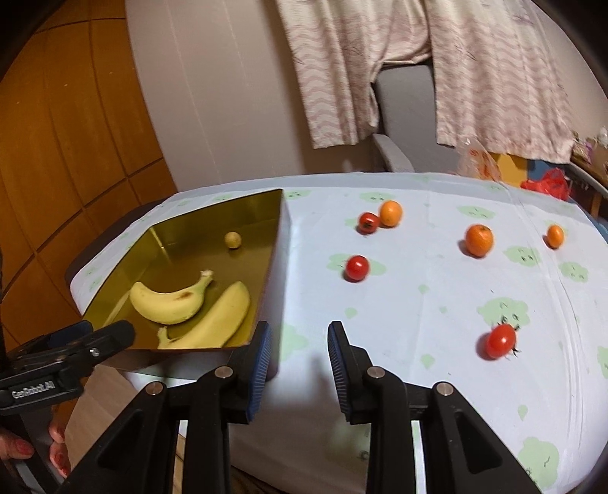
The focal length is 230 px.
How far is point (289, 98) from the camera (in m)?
1.05
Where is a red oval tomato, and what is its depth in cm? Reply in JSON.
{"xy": [357, 266], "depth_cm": 23.3}
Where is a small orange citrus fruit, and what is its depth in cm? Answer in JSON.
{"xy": [478, 239], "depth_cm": 21.2}
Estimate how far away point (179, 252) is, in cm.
37.9
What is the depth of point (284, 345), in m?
0.20
